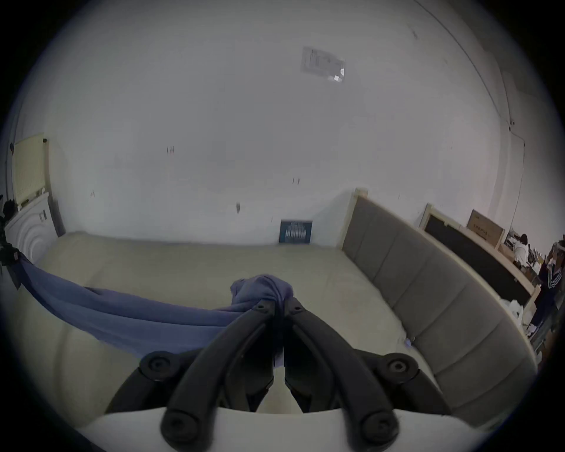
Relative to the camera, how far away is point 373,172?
81.8 cm

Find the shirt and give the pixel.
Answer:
[263,290]

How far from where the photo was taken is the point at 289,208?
836 millimetres

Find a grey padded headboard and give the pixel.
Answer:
(428, 290)

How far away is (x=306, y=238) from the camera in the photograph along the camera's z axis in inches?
36.53

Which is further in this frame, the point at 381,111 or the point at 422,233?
the point at 381,111

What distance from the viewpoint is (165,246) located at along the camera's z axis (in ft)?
2.331

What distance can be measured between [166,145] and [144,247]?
0.516 meters

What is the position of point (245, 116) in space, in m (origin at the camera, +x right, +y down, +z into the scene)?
(-0.159, -0.474, 0.610)

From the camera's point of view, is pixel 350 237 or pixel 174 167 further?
pixel 350 237

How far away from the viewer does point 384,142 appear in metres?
0.744

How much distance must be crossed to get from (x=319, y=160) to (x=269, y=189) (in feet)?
0.920

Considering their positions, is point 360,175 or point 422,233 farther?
point 360,175

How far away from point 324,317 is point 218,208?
2.144ft

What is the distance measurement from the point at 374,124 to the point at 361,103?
0.133 metres

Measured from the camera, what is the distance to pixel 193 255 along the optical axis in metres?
0.687

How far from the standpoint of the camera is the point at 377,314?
457mm

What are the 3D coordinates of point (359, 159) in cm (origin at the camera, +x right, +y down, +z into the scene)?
(40.3, -34.9, 77.3)

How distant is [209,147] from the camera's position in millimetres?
639
